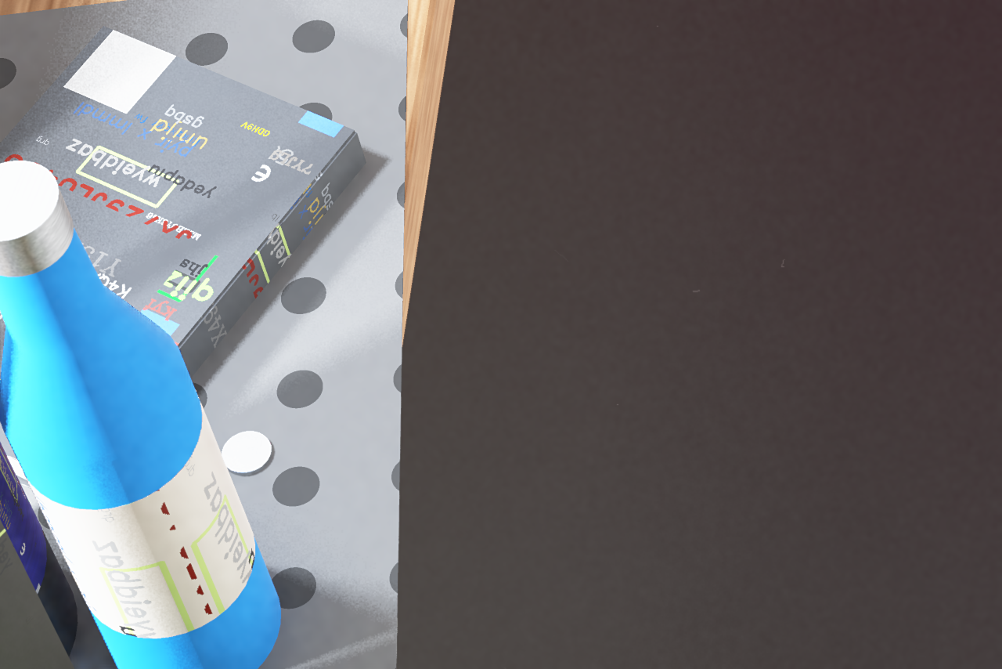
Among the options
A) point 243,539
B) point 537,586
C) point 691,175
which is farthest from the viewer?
point 691,175

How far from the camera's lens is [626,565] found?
7.512 ft

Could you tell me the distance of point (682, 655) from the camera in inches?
88.23

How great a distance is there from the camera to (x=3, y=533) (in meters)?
1.01

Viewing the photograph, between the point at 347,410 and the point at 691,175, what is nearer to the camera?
the point at 347,410

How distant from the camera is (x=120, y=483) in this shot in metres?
1.09

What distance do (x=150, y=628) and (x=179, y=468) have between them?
0.08 m

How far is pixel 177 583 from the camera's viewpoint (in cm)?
113.5

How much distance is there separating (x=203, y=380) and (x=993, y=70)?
1317mm

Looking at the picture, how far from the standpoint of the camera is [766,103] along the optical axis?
8.225ft

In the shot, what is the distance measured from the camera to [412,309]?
8.032ft

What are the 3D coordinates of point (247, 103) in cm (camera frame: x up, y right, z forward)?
(8.7, -9.5, 132.4)

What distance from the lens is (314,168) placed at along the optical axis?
129.8 cm

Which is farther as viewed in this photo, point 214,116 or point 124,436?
point 214,116

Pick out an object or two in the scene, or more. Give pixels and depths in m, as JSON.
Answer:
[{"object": "coin", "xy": [246, 453], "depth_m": 1.245}]

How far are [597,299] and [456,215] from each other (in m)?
0.13

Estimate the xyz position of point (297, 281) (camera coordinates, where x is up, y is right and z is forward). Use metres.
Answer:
(0.019, -0.075, 1.291)

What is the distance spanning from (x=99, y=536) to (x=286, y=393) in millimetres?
164
